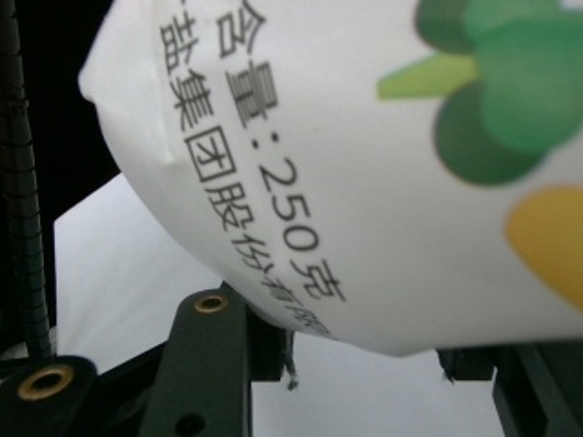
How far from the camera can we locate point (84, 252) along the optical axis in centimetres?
33.3

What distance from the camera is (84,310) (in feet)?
0.92

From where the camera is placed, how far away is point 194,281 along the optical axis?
9.73 inches

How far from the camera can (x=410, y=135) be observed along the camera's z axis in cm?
4.3

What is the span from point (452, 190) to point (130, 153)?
2.04 inches

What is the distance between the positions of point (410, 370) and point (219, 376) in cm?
11.4

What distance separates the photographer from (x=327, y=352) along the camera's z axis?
0.17m

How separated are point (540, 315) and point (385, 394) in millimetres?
120

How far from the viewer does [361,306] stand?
57 mm

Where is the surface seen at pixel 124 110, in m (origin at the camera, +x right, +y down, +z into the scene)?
(-0.026, -0.017, 0.065)

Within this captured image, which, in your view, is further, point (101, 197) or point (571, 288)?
point (101, 197)

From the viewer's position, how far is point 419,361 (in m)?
0.15

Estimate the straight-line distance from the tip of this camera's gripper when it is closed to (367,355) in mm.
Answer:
75

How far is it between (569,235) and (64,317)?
1.032ft

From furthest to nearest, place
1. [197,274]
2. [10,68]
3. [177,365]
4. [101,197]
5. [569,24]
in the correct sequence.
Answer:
[101,197], [197,274], [10,68], [177,365], [569,24]

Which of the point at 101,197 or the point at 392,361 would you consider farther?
the point at 101,197

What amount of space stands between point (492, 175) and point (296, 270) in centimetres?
3.1

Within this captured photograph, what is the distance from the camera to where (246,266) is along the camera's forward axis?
66 mm

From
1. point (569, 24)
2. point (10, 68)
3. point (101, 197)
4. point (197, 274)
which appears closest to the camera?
point (569, 24)

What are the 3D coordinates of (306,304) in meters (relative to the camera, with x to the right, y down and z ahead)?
(0.003, 0.014, 0.063)

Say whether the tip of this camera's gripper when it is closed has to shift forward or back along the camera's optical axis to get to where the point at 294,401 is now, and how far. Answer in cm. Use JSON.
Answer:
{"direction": "forward", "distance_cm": 5.5}

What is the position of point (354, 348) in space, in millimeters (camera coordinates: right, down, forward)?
(27, 56, 169)

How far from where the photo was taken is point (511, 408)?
0.07 meters

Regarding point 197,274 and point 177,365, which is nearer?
point 177,365

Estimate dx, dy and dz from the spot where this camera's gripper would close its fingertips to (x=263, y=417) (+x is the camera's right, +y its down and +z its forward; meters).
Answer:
(-0.030, 0.078, 0.057)

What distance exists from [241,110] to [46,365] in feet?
0.17

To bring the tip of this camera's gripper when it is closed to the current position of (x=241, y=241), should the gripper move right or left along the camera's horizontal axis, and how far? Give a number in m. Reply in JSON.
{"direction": "left", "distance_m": 0.026}
